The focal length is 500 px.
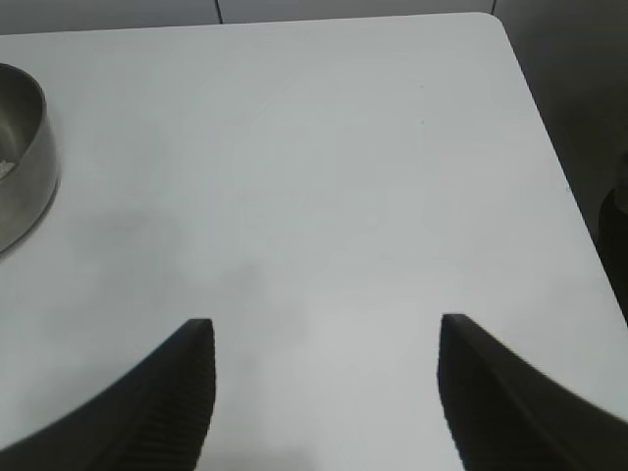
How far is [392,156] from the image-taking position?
1.560 feet

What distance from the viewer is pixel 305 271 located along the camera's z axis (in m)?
0.396

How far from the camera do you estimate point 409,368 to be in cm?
34.3

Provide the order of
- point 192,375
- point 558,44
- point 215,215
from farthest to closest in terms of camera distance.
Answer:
point 558,44 → point 215,215 → point 192,375

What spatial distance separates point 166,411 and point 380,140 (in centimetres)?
42.6

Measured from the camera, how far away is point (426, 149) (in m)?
0.481

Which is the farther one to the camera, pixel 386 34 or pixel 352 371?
pixel 386 34

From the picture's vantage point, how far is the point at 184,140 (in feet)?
1.623

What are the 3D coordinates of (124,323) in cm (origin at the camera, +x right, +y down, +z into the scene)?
(-14.0, 7.2, 36.8)

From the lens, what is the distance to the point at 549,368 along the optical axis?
34.2 cm

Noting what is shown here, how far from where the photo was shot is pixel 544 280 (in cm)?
38.7

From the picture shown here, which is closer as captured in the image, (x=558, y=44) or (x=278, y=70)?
(x=278, y=70)

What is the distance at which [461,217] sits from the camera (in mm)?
427

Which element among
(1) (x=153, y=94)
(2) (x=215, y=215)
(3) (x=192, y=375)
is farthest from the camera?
(1) (x=153, y=94)

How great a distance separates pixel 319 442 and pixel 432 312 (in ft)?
0.404

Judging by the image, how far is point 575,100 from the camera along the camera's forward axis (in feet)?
2.540

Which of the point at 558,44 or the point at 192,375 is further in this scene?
the point at 558,44

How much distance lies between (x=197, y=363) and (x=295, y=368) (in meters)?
0.249

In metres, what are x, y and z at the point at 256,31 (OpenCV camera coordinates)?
(-0.075, -0.237, 0.623)

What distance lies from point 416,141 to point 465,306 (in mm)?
182

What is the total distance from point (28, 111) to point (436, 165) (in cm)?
36.8

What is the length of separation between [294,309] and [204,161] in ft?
0.603

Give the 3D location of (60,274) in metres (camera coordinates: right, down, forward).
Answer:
(-0.201, 0.039, 0.397)
